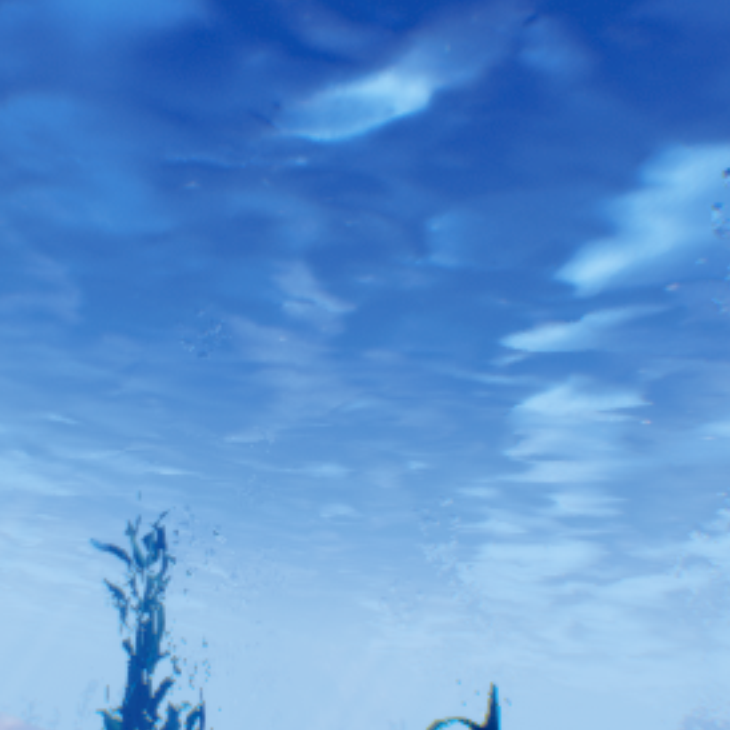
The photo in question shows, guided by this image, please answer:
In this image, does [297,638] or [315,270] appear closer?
[315,270]

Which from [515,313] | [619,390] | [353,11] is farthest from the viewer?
[619,390]

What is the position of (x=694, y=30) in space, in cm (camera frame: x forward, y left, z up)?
(905, -294, 302)

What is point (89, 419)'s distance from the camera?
1992 cm

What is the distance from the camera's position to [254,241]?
12.6 meters

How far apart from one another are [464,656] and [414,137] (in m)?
49.8

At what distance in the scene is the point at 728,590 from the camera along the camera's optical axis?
30180 millimetres

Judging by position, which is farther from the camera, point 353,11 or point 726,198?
point 726,198

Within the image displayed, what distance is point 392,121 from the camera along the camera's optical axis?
33.6ft

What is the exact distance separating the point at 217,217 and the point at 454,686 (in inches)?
2811

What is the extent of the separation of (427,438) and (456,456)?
132cm

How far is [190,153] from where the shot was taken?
10844 mm

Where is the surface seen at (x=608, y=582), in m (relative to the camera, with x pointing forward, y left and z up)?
(30.84, -8.27, -7.75)

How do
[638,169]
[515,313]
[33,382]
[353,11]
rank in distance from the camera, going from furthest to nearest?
[33,382], [515,313], [638,169], [353,11]

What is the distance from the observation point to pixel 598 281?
1308cm

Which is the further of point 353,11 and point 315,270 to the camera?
point 315,270

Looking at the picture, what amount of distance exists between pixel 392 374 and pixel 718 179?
684 centimetres

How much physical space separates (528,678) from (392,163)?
58511mm

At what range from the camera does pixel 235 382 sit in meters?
17.2

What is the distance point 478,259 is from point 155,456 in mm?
12476

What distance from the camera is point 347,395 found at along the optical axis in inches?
688

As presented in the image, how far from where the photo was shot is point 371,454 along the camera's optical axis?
67.6ft

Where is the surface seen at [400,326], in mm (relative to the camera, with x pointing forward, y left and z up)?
(14656, -489, 559)
